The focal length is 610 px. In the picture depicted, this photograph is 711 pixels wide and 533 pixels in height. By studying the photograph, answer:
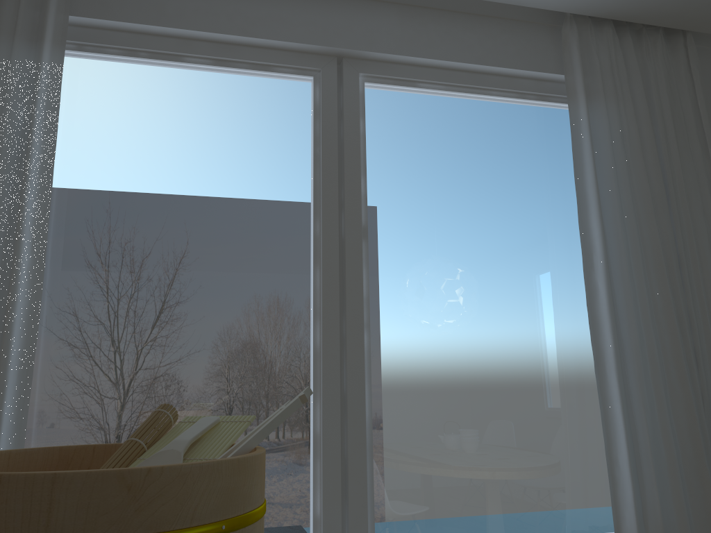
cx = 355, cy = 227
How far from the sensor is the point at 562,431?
232cm

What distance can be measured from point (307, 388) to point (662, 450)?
1818mm

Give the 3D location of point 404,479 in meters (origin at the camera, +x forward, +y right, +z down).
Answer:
(2.13, 0.17, 0.87)

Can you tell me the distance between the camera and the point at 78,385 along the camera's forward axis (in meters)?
1.96

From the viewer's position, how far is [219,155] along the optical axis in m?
2.27

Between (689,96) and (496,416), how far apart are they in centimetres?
166

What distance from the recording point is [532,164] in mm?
2598

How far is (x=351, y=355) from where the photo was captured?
2166 millimetres

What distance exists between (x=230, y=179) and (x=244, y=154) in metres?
0.11

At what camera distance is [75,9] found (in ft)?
7.18

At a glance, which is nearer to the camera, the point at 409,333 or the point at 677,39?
the point at 409,333

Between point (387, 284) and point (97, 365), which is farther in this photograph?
point (387, 284)

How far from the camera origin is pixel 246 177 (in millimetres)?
2277

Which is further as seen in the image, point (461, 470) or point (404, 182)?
point (404, 182)

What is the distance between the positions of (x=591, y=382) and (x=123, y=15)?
224 centimetres

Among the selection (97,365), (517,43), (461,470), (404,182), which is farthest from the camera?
(517,43)

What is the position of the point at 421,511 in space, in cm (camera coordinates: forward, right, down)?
(212, 23, 98)

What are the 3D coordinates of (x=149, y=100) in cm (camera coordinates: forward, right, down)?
(226, -76, -47)

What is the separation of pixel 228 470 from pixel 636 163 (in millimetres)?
2343

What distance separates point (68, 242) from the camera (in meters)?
2.07

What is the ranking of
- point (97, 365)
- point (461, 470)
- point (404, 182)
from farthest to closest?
point (404, 182) > point (461, 470) > point (97, 365)

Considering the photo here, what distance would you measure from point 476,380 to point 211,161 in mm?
1275

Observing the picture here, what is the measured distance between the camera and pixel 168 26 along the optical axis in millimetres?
2258
